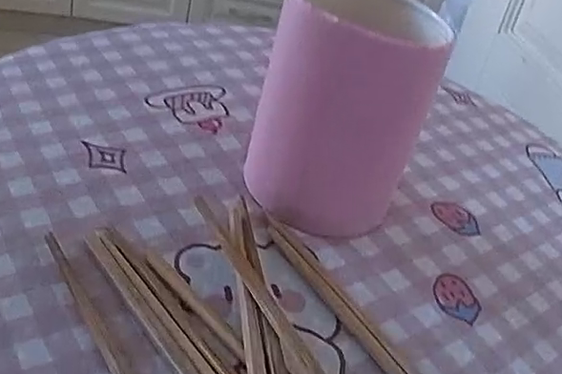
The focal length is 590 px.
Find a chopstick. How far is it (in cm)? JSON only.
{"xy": [106, 343], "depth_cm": 22.0}
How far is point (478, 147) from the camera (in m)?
0.385
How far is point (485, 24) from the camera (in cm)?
81.0
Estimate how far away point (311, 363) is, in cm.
21.4
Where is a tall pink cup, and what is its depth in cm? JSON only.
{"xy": [361, 55], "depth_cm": 22.2}
